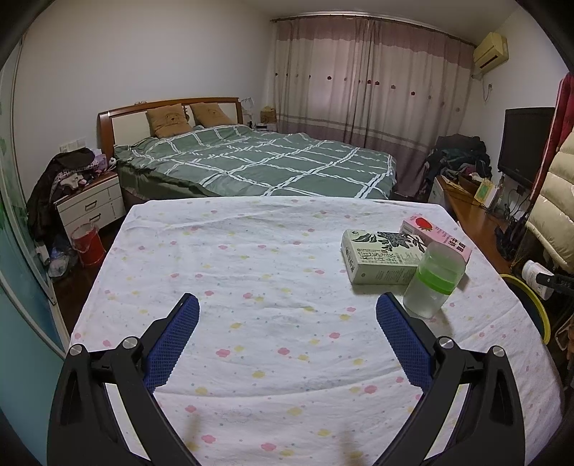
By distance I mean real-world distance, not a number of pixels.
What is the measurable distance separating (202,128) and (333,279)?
2.273 metres

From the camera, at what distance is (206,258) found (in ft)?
0.832

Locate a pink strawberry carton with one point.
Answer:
(435,238)

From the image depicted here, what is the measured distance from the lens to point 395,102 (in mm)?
2187

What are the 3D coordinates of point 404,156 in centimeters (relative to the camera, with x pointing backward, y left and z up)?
(-243.1, -155.3, 103.1)

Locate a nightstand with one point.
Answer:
[89, 204]

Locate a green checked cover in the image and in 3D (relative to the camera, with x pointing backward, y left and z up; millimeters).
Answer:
(258, 165), at (-1228, 150, 410)

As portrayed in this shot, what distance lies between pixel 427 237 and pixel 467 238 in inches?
6.89

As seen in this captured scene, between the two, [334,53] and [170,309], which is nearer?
[170,309]

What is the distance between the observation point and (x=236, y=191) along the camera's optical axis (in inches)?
36.20

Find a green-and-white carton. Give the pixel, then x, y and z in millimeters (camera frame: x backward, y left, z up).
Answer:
(380, 259), at (-232, -107, -26)

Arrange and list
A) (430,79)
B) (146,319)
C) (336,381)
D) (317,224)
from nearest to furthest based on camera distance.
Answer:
(336,381) < (146,319) < (317,224) < (430,79)

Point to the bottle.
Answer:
(531,276)

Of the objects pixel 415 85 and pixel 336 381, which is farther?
pixel 415 85

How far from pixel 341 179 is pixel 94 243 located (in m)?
1.620

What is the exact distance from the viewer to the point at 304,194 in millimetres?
869

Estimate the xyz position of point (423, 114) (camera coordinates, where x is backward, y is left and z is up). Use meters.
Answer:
(-2.065, -1.758, 1.540)

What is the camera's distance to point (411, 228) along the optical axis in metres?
0.293

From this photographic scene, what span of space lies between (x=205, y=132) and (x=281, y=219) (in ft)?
6.520

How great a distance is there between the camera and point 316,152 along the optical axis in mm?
1631

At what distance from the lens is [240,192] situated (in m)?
0.913

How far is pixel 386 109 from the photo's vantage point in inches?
90.25

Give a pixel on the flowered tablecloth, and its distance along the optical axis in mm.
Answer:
[250, 272], 243 mm
